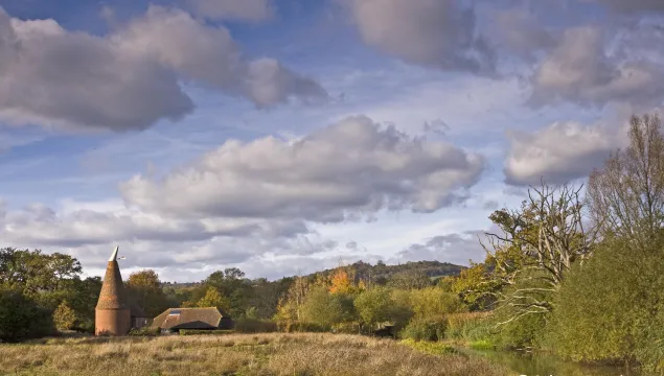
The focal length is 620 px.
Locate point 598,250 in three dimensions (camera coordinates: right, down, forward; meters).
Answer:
(11.77, 2.75, 27.38)

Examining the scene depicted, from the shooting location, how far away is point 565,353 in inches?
1135

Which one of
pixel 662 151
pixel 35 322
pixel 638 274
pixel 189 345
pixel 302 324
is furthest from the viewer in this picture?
pixel 302 324

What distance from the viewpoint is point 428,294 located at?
63375 mm

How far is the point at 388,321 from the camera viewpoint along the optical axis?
65.2m

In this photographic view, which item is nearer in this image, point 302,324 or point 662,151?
point 662,151

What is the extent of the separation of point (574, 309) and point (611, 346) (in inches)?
91.7

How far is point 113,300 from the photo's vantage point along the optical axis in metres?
56.8

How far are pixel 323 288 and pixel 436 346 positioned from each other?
99.4 ft

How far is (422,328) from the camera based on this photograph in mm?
53500

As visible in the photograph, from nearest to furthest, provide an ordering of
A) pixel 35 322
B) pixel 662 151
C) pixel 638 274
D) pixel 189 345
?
pixel 638 274, pixel 662 151, pixel 189 345, pixel 35 322

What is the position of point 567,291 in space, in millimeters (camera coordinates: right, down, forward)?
(10854, 4800, 28609)

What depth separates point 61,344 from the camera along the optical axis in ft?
134

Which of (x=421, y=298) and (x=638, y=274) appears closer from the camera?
(x=638, y=274)

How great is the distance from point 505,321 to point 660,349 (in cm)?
1448

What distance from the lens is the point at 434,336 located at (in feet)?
177

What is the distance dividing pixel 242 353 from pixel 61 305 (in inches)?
1495

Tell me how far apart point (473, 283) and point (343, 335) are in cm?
1664

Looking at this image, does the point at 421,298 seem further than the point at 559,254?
Yes

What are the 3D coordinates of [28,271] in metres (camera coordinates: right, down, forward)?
(-30.94, 8.48, 63.28)

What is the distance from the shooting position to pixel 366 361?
23.6m

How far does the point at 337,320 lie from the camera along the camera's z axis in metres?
64.2

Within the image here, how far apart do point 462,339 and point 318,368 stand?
96.4 ft
